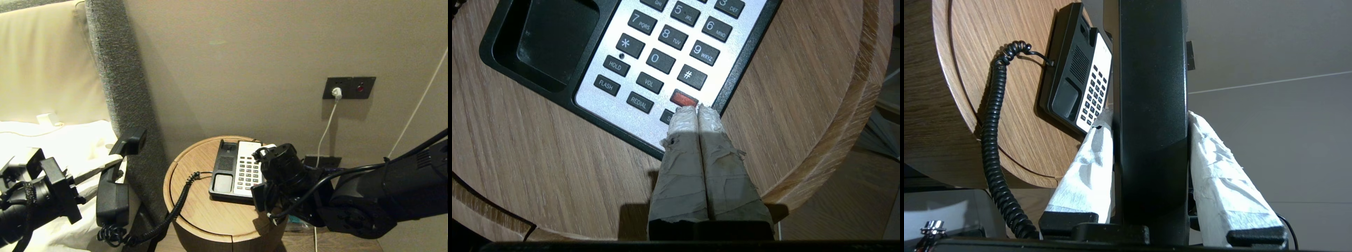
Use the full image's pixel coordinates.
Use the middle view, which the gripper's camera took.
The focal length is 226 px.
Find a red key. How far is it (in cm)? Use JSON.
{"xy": [683, 98], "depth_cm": 13.0}
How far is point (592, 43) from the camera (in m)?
0.132
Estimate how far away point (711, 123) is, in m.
0.101
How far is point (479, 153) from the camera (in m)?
0.160
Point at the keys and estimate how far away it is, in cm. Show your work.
Location: (662, 59)
Opposite edges: (649, 55), (672, 67)
Apparent span = sqrt((672 - 649)**2 + (67 - 55)**2) = 26 px
Real span ~ 1.5 cm
Distance = focal length * real span / apparent span = 226 * 1.5 / 26 = 13.0 cm
